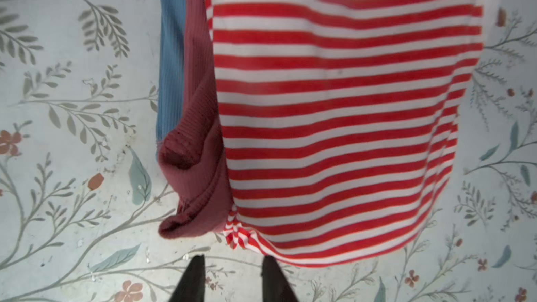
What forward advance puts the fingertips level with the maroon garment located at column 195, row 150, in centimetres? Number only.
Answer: 2.9
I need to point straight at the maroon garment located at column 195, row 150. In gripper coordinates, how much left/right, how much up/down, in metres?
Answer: left 0.020; up 0.037
